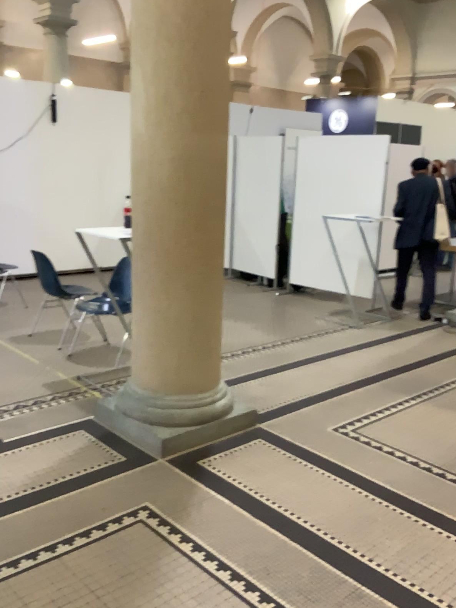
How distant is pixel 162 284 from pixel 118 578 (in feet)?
5.07

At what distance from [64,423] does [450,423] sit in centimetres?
242

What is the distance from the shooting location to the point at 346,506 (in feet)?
9.61

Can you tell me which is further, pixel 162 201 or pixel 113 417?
pixel 113 417

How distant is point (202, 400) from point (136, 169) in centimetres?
136

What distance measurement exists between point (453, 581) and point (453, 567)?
99 millimetres

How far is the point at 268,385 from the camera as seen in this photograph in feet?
14.5

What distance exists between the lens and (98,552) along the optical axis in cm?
253

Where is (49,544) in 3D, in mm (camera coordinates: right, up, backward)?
(-739, -997, -2568)

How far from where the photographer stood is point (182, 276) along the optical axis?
340 cm

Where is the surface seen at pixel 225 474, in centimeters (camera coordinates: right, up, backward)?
(-1, -89, -320)

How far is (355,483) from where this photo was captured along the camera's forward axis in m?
3.15

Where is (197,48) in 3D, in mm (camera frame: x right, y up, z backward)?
(-157, 1287, -3145)

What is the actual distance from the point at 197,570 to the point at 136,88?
2.30m

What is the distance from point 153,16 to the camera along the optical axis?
10.2 ft

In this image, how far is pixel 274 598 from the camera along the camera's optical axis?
228 centimetres

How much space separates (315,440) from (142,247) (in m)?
1.51

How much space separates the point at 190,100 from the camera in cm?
319

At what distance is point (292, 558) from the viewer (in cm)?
251
